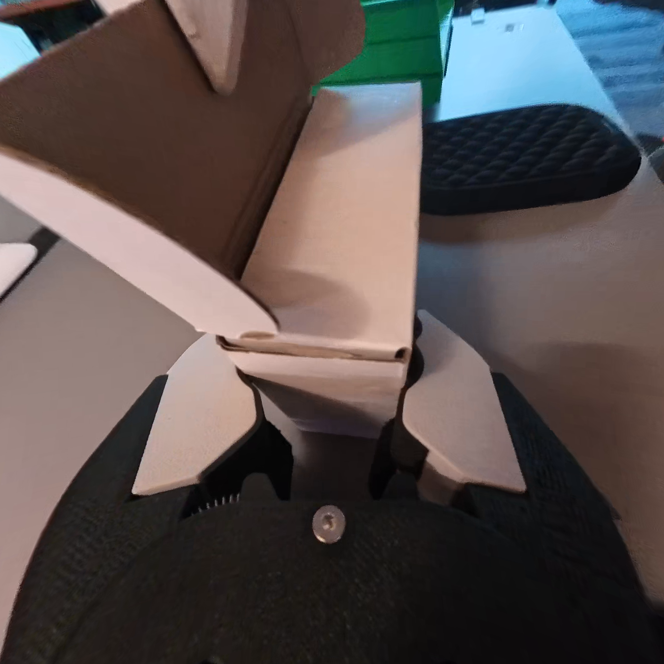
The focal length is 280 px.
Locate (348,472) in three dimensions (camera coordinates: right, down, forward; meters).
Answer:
(0.009, 0.075, 0.149)

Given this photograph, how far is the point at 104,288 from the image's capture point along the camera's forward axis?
25.8 cm

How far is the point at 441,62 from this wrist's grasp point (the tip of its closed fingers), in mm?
273

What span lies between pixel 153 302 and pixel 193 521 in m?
0.236

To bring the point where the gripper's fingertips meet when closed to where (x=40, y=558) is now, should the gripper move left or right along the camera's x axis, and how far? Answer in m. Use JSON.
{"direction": "left", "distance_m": 0.050}

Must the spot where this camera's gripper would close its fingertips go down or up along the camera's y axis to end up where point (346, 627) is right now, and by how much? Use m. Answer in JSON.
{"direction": "down", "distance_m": 0.051}

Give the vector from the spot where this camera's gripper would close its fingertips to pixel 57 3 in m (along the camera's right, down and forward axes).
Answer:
(-1.353, -1.606, 1.228)

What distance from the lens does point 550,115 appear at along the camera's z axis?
0.819 feet

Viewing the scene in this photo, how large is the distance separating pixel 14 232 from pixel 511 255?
1.749 feet

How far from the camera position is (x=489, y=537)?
47mm

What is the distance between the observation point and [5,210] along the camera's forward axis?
369 mm

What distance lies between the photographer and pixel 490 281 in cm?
19.5

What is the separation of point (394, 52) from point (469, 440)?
33.4 centimetres

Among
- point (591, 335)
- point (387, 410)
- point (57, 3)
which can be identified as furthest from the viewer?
point (57, 3)

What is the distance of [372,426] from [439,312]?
0.100 metres

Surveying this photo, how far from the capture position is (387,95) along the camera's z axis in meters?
0.127

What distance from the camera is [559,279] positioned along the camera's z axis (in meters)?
0.187

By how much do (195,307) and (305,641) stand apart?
6.0cm

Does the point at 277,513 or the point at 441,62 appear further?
the point at 441,62

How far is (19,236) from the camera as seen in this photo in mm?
329

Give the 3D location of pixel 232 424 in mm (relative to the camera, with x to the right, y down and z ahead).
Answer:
(-26, 24, 72)

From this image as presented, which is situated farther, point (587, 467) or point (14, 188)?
point (587, 467)

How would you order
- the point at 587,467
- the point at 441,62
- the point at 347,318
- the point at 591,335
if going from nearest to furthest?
the point at 347,318, the point at 587,467, the point at 591,335, the point at 441,62

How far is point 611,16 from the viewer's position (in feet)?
6.656

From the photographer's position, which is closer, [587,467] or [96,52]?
[96,52]

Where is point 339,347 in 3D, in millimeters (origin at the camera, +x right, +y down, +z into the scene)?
(2, 4, 69)

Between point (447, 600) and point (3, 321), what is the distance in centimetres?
38.7
